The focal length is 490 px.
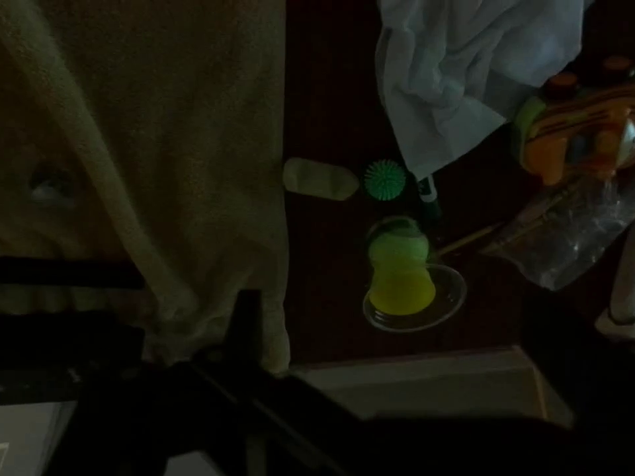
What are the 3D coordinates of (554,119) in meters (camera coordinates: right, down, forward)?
(0.195, -0.098, 0.406)

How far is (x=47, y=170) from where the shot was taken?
415mm

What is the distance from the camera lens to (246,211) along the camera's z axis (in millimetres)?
477

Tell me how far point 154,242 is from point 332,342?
0.30 meters

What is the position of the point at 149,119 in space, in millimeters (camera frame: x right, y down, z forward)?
(-138, -97, 395)

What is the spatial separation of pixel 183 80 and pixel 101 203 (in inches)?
5.84

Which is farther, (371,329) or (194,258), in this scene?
(371,329)

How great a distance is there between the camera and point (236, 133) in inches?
16.41

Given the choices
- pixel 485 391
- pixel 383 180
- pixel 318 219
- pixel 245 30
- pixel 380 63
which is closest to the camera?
pixel 245 30

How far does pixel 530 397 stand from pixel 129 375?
183.3cm

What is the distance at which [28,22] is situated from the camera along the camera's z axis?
1.043 ft

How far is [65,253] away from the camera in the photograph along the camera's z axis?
478 mm

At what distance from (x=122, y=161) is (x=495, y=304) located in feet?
1.60

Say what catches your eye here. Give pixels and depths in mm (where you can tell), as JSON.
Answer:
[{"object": "yellow bowl", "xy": [403, 291], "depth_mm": 454}, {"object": "pale block", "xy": [320, 178], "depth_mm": 452}, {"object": "clear plastic bag", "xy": [571, 232]}, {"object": "towel", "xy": [194, 166], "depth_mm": 430}, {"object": "green spiky ball", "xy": [385, 180], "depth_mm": 452}, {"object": "orange toy", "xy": [588, 125], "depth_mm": 404}]

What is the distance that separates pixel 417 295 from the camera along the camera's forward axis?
455 millimetres

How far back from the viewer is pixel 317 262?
0.55 metres

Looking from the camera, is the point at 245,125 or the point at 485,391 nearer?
the point at 245,125

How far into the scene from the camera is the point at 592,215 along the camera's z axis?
0.50 meters
